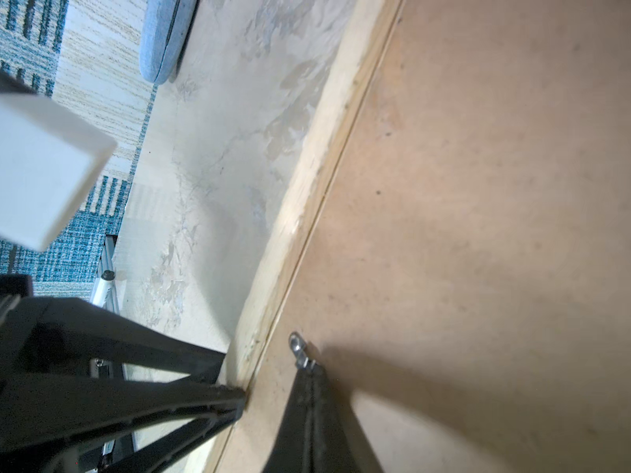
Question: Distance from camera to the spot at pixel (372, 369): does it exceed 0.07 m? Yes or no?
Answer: yes

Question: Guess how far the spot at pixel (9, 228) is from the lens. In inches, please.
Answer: 2.4 in

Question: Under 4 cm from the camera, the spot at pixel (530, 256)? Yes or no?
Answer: no

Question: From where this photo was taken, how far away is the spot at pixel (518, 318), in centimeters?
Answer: 6.3 cm

